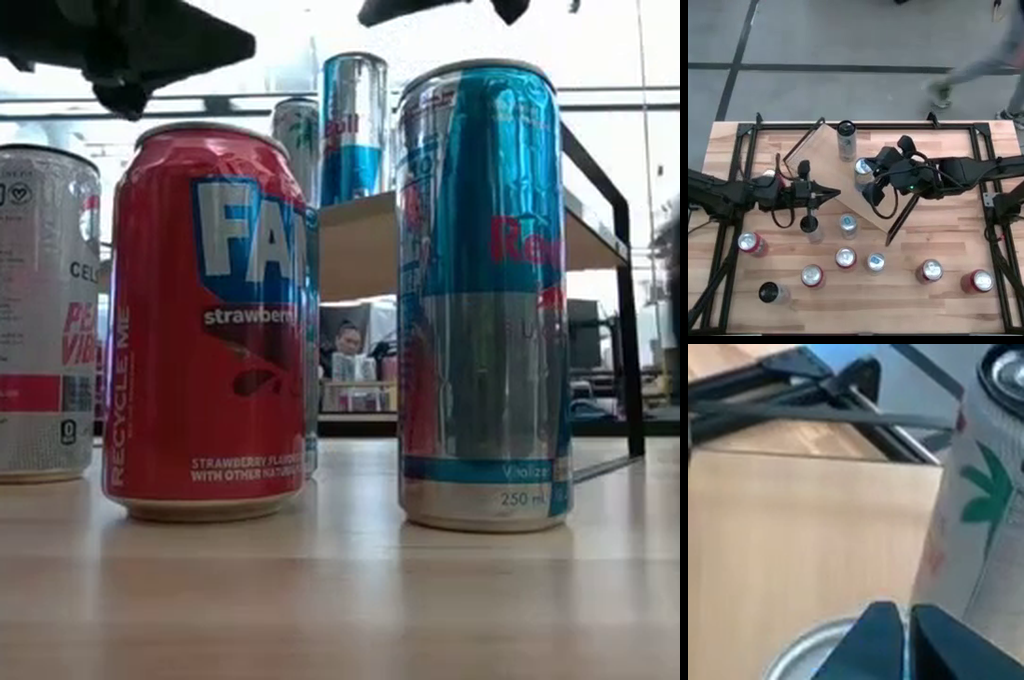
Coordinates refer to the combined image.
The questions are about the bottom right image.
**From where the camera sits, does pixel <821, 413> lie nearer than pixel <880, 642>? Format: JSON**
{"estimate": false}

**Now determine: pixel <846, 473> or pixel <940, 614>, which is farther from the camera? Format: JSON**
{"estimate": "pixel <846, 473>"}

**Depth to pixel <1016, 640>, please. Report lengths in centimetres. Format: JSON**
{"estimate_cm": 24.7}

